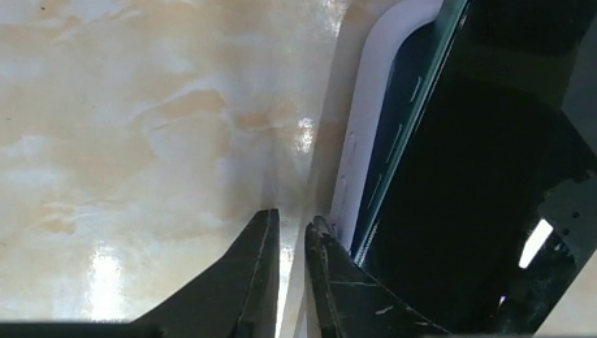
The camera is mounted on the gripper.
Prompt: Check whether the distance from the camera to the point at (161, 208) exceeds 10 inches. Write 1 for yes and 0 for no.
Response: 0

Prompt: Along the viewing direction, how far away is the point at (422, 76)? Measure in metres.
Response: 0.122 metres.

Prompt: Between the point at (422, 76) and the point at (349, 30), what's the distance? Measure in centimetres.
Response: 2.0 centimetres.

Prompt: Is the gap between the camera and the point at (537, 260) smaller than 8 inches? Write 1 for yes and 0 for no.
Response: 1

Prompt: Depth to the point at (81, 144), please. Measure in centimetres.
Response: 12.6 centimetres.

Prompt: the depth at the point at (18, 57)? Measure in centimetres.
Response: 11.2 centimetres.

